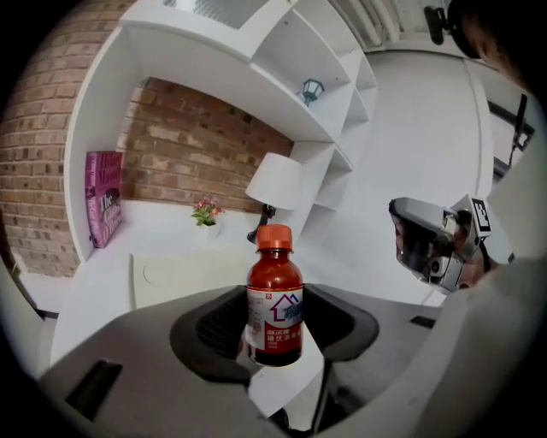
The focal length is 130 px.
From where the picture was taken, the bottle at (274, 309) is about eighty-eight millimetres away.
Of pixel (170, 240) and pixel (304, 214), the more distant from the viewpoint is pixel (304, 214).
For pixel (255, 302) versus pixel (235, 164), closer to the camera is pixel (255, 302).
